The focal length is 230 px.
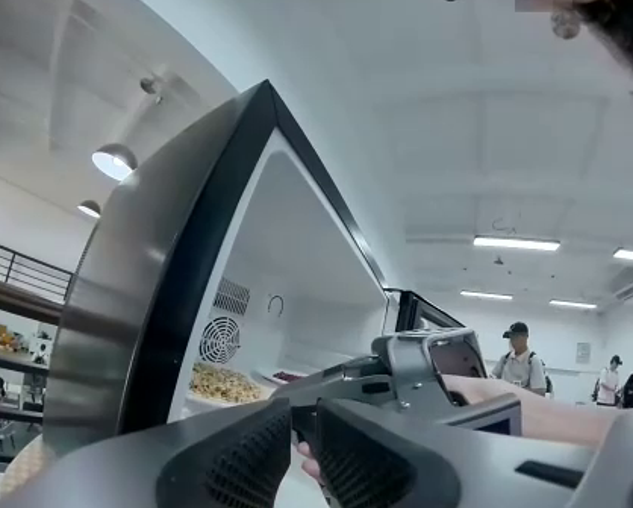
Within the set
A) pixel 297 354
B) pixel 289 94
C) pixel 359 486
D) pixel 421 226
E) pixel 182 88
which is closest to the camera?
pixel 359 486

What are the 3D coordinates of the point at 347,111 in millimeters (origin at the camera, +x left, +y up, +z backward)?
(-321, 1430, -2147)

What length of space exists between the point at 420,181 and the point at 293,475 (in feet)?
12.029

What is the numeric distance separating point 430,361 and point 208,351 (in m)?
0.299

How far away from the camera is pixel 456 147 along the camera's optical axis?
2.599 m

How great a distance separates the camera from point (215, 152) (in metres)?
0.100

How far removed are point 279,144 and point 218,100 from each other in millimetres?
1305

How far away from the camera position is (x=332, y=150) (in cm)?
193.6

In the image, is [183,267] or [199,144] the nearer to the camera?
[183,267]

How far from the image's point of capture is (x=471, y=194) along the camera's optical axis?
312.6 cm

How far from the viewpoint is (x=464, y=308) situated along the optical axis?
5350mm

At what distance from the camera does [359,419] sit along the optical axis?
0.246 feet

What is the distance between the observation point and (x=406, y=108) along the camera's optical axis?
2.381 metres

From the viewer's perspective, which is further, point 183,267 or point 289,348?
point 289,348

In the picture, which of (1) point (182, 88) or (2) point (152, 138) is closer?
(1) point (182, 88)

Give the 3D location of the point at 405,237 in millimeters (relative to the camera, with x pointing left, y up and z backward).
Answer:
(-1694, 338, -4292)

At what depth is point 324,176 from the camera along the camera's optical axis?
182 millimetres

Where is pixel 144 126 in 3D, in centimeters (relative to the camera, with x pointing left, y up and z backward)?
(242.4, 193.2, -264.4)

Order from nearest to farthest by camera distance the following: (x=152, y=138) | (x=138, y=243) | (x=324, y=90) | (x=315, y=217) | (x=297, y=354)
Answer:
(x=138, y=243) < (x=315, y=217) < (x=297, y=354) < (x=324, y=90) < (x=152, y=138)

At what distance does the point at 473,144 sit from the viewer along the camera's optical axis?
8.130 ft

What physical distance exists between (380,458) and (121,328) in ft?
0.386

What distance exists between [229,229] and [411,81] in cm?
289.2

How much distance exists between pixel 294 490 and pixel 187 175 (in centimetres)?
50.4
